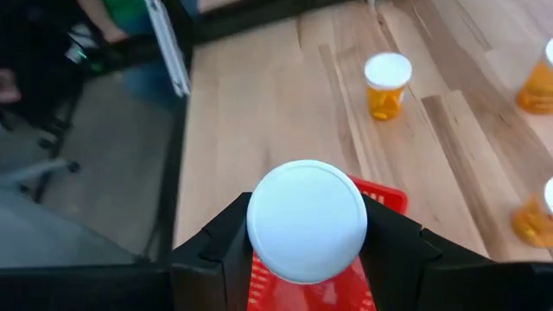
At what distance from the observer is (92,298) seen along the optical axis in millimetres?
36

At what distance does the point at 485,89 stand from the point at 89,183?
178.0 cm

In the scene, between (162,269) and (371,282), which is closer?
(162,269)

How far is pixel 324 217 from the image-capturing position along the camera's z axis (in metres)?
0.08

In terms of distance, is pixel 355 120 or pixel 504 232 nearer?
pixel 504 232

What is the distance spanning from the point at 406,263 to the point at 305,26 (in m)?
0.45

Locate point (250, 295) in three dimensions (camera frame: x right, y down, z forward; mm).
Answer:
(-31, 136, 271)

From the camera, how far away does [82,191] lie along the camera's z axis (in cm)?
151.2

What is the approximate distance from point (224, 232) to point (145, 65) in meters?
0.55

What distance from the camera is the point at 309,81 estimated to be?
0.39m

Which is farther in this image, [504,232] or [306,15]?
[306,15]

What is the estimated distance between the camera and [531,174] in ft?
0.86

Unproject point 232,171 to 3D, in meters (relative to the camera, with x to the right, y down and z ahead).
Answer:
(-0.061, 0.019, 0.353)

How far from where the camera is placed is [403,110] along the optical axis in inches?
12.98

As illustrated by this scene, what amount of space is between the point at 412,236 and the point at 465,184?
0.826 feet

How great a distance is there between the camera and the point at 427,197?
0.910 feet

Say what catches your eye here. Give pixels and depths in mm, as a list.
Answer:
- white cap (308, 219): 82 mm

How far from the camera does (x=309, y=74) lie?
1.296 ft
